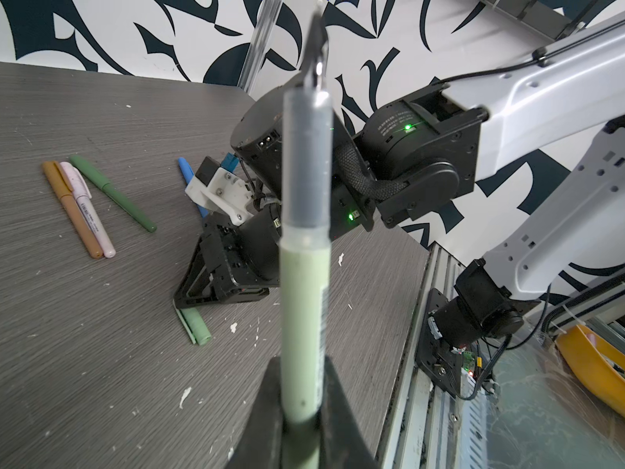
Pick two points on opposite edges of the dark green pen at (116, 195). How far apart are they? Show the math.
True span ≈ 13.8 cm
Edges: (71, 156), (156, 229)
Span in pixels = √((156 - 71)² + (229 - 156)²) = 112 px
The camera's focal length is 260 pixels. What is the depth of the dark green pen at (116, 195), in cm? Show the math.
Distance from the camera = focal length · true span / span in pixels = 260 · 13.8 / 112 = 32.0 cm
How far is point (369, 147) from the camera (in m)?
0.209
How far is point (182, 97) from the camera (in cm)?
59.6
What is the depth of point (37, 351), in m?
0.204
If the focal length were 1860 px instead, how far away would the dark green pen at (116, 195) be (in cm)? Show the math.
Distance from the camera = focal length · true span / span in pixels = 1860 · 13.8 / 112 = 229.2 cm
